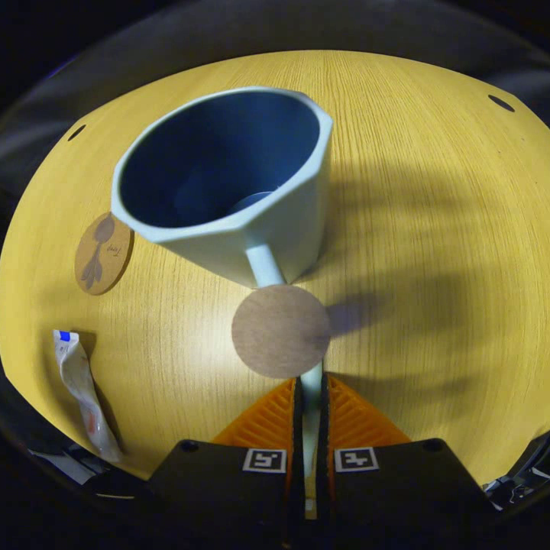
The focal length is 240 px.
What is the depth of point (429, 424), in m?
0.13
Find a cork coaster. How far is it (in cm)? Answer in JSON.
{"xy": [279, 329], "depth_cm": 5.0}
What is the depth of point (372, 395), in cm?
13.7
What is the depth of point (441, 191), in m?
0.16
